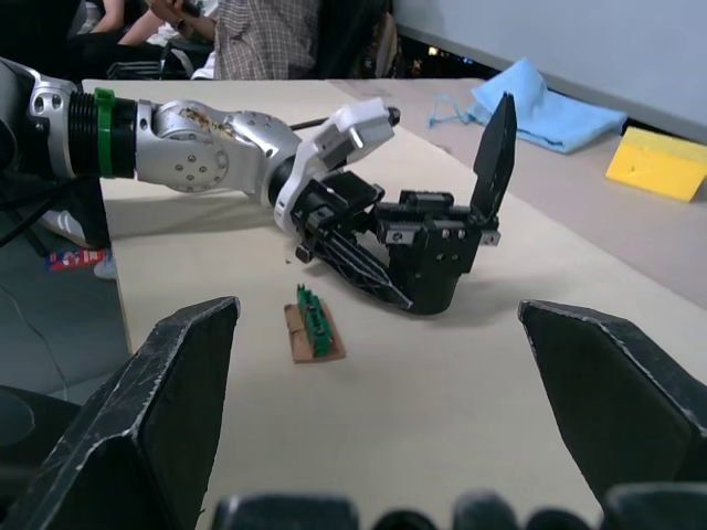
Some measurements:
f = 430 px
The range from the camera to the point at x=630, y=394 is 6.8 centimetres.
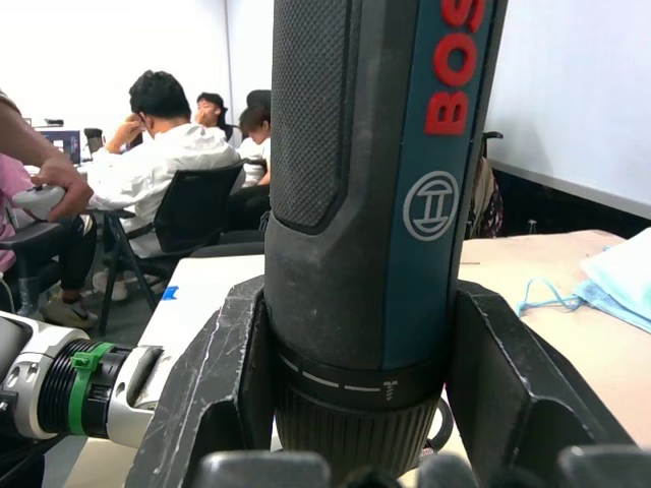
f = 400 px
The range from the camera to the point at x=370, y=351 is 6.8 centimetres.
